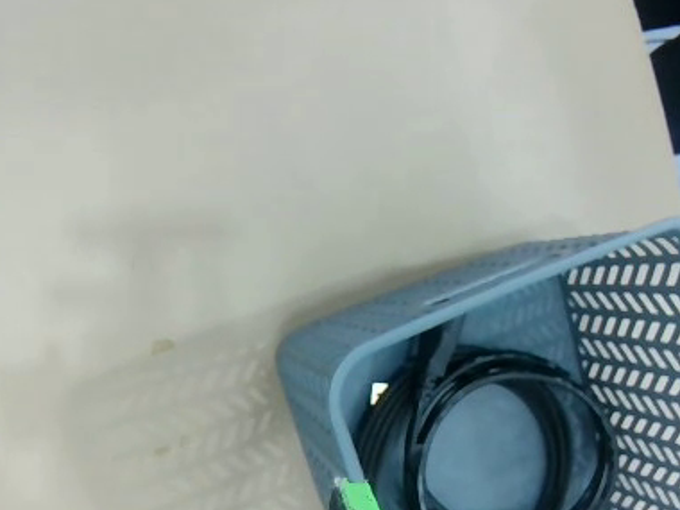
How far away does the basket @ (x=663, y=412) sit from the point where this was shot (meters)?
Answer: 0.370 m.
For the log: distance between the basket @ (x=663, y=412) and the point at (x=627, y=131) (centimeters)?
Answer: 21.0 cm.
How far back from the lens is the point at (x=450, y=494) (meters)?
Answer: 0.404 m.
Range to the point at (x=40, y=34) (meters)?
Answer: 0.323 m.
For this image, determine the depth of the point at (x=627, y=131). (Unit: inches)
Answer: 17.7 in.
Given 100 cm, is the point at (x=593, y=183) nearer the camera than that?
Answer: Yes.
